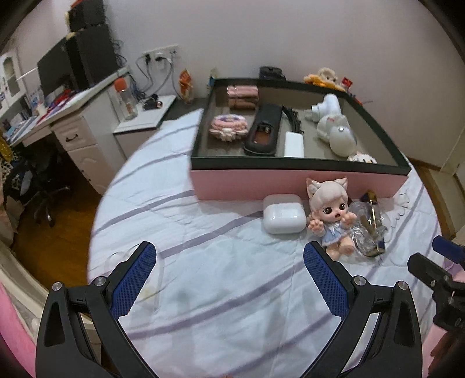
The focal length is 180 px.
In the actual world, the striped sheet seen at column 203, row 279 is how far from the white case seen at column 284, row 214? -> 9.5 cm.
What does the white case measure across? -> 4.2 cm.
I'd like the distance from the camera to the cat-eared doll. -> 14.3 cm.
